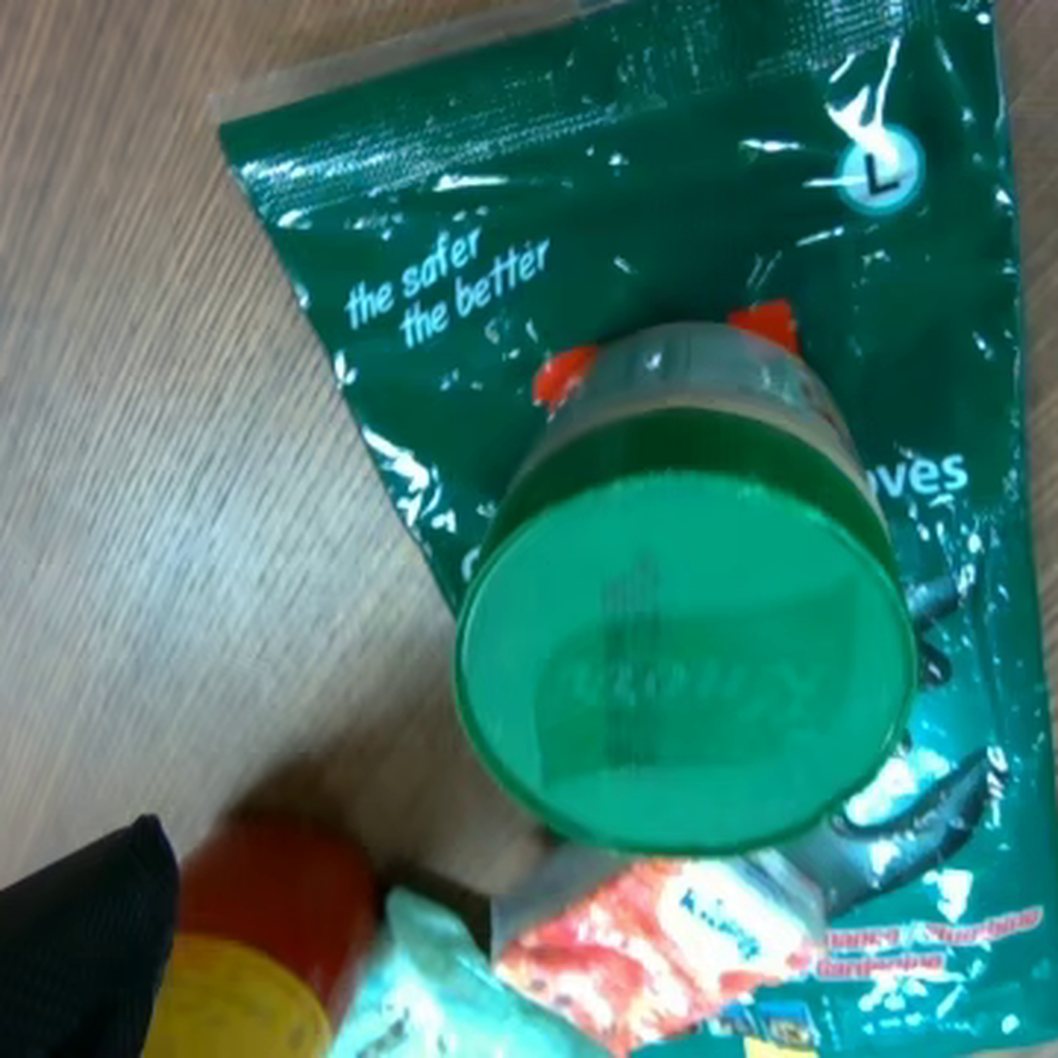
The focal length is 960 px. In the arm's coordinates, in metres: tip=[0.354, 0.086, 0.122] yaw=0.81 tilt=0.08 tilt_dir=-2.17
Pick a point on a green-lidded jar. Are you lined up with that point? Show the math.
Green-lidded jar: at (683, 648)
Going straight down, the gripper lands at: (659, 653)
Gap right in the picture ≈ 0.004 m
Gap up in the picture ≈ 0.001 m
Picture right, in the arm's axes = (cos(yaw), sin(yaw)) = (cos(0.81), sin(0.81)) = (0.689, 0.724)
Picture up, in the arm's axes = (-sin(yaw), cos(yaw)) = (-0.724, 0.689)
Move = gap right × picture right + gap up × picture up = 0.004 × (0.689, 0.724) + 0.001 × (-0.724, 0.689) = (0.002, 0.004) m
Goal = tip + move = (0.354, 0.086) + (0.002, 0.004) = (0.356, 0.090) m
Length of the move = √(0.002² + 0.004²) = 0.004 m
Lined up (within 0.02 m)? 0.004 < 0.02, so yes
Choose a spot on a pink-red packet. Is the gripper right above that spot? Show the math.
Pink-red packet: at (703, 947)
Going straight down, the gripper lands at: (659, 653)
Gap right in the picture ≈ 0.010 m
Gap up in the picture ≈ -0.120 m
Picture right, in the arm's axes = (cos(yaw), sin(yaw)) = (cos(0.81), sin(0.81)) = (0.689, 0.724)
Picture up, in the arm's axes = (-sin(yaw), cos(yaw)) = (-0.724, 0.689)
Move = gap right × picture right + gap up × picture up = 0.010 × (0.689, 0.724) + (-0.120) × (-0.724, 0.689) = (0.094, -0.075) m
Goal = tip + move = (0.354, 0.086) + (0.094, -0.075) = (0.448, 0.011) m
Length of the move = √(0.094² + (-0.075)²) = 0.120 m
Lined up (within 0.02 m)? 0.120 ≥ 0.02, so no
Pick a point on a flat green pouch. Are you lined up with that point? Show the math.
Flat green pouch: at (938, 324)
Going straight down, the gripper lands at: (659, 653)
Gap right in the picture ≈ 0.049 m
Gap up in the picture ≈ 0.028 m
Picture right, in the arm's axes = (cos(yaw), sin(yaw)) = (cos(0.81), sin(0.81)) = (0.689, 0.724)
Picture up, in the arm's axes = (-sin(yaw), cos(yaw)) = (-0.724, 0.689)
Move = gap right × picture right + gap up × picture up = 0.049 × (0.689, 0.724) + 0.028 × (-0.724, 0.689) = (0.013, 0.055) m
Goal = tip + move = (0.354, 0.086) + (0.013, 0.055) = (0.367, 0.141) m
Length of the move = √(0.013² + 0.055²) = 0.057 m
Lined up (within 0.02 m)? 0.057 ≥ 0.02, so no
